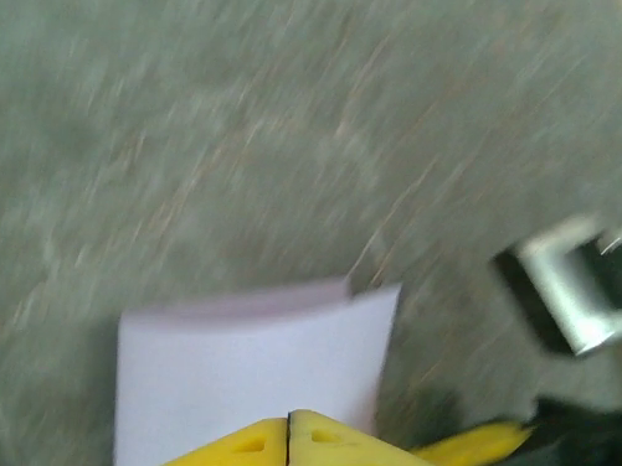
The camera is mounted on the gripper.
Depth comparison of point (73,250) and point (313,73): the farther is point (313,73).
From the look of it, point (81,61) is 13.5 centimetres from the camera.
The range from the camera to point (343,361) is 16.7 centimetres.
Of point (440,226) and point (65,115), the more remote from the camera is point (440,226).
